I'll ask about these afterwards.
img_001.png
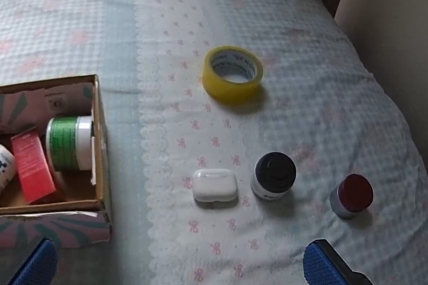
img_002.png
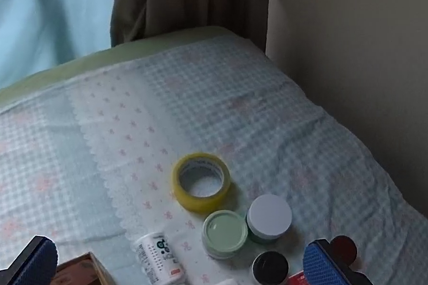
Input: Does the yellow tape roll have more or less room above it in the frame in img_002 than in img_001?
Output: more
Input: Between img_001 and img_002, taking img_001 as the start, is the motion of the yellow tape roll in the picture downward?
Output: yes
